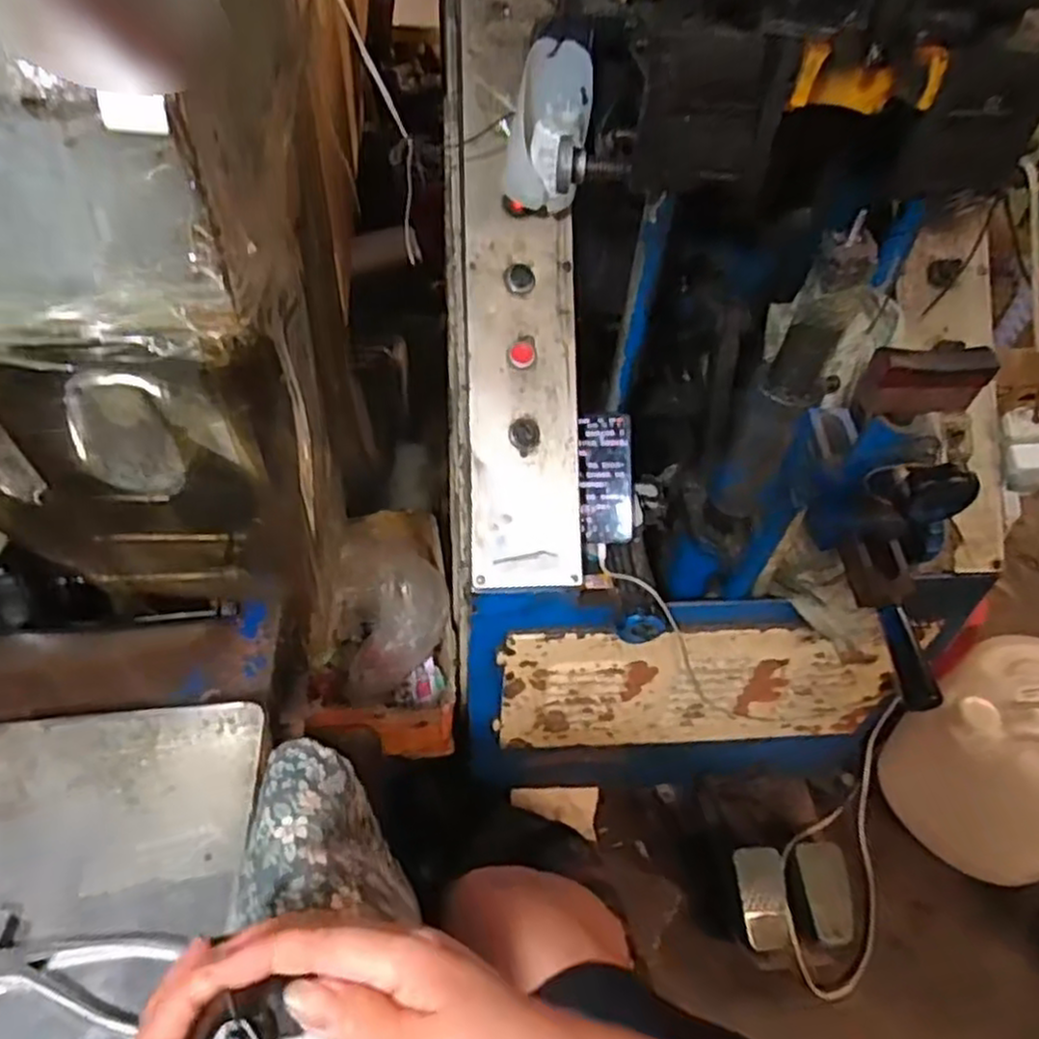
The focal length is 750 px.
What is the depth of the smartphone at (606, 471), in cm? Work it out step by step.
Edge pixels: (603, 414), (609, 545)
Actual size parallel to the image plane ≈ 16.0 cm
Apparent size = √((609 − 603)² + (545 − 414)²) = 131 px
Depth = focal length × actual size / apparent size = 750 × 16.0 / 131 = 91.6 cm
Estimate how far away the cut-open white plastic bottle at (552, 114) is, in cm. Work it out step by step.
Edge pixels: (566, 37), (534, 213)
Actual size parallel to the image plane ≈ 19.1 cm
Apparent size = √((566 − 534)² + (213 − 37)²) = 179 px
Depth = focal length × actual size / apparent size = 750 × 19.1 / 179 = 80.0 cm
